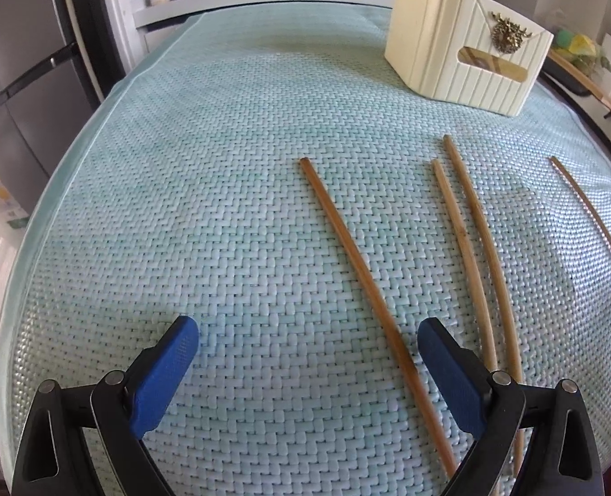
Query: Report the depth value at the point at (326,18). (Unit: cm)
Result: 38.4 cm, roughly.
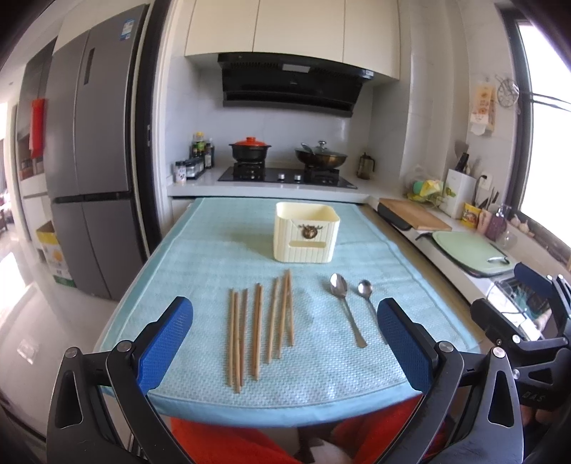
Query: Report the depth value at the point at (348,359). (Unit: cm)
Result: 32.5 cm, roughly.
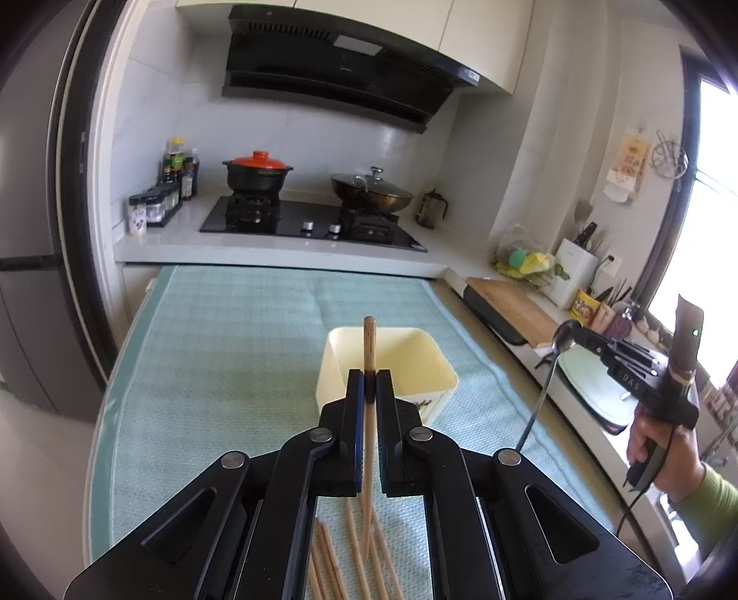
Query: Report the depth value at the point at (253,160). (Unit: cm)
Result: 78.7 cm, roughly.
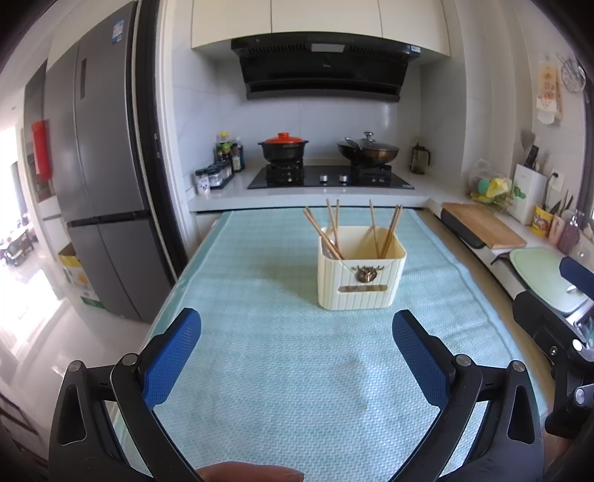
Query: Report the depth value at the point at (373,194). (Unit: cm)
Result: 86.2 cm, roughly.
